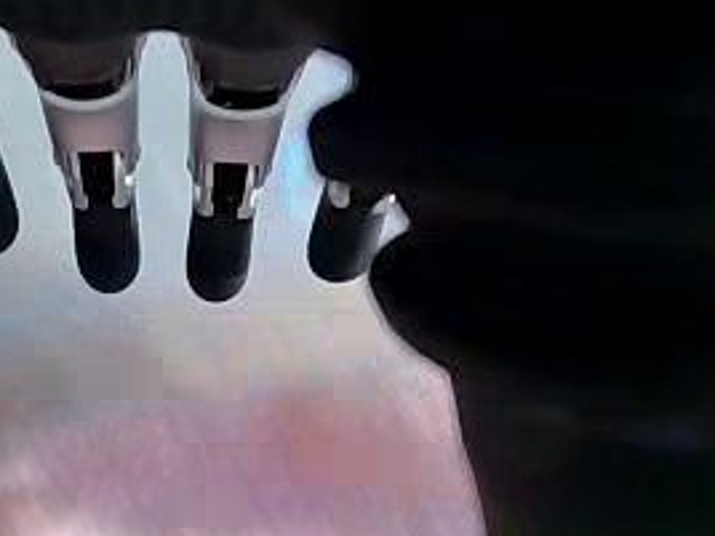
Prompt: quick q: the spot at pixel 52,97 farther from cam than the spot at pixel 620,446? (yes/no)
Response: Yes.

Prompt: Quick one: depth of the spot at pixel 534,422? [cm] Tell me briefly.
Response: Around 6.8 centimeters.

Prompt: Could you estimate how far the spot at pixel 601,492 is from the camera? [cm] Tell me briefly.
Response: Depth: 6.7 centimeters.

